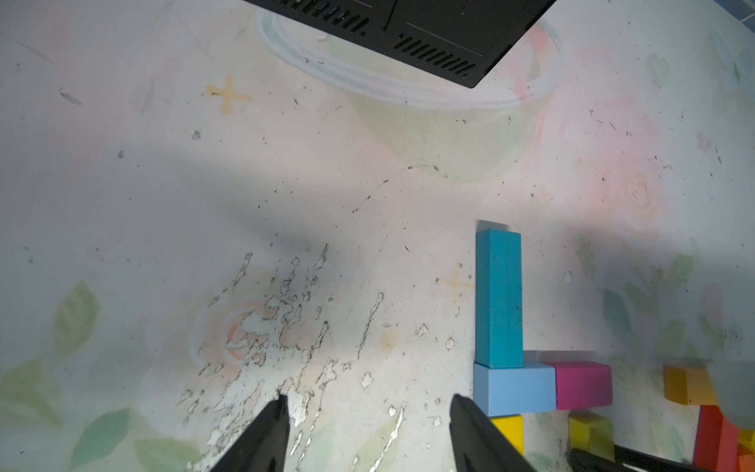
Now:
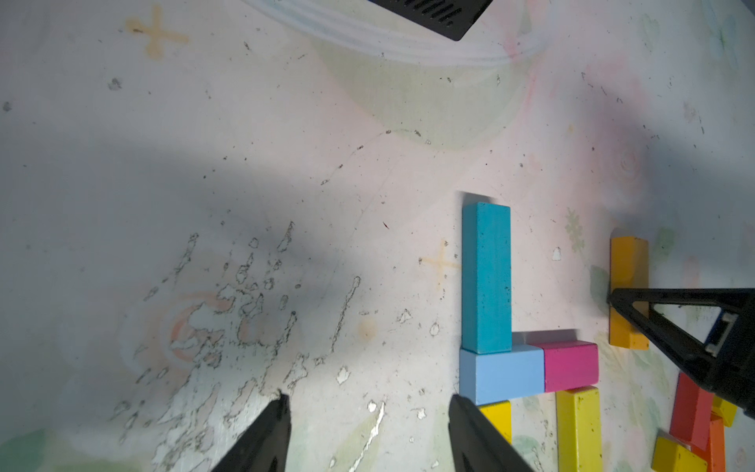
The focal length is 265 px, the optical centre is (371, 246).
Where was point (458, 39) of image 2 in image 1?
[472, 87]
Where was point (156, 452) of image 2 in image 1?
[210, 435]
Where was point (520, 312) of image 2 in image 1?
[533, 331]
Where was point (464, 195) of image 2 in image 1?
[478, 222]
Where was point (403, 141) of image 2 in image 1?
[423, 175]
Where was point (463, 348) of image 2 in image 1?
[476, 362]
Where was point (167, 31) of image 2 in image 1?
[236, 92]
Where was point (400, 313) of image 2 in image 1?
[418, 327]
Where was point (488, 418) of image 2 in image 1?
[498, 428]
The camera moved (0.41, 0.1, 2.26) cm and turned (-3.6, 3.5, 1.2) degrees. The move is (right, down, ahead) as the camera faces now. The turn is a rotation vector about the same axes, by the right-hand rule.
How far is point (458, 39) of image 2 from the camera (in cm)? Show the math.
Same point in image 1: (472, 87)
Lens distortion: small, but non-square pixels can throw off triangulation
Estimated depth ≈ 18.2 cm
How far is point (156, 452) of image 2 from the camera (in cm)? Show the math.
Same point in image 1: (210, 435)
Lens distortion: small, but non-square pixels can throw off triangulation
Estimated depth ≈ 11.5 cm
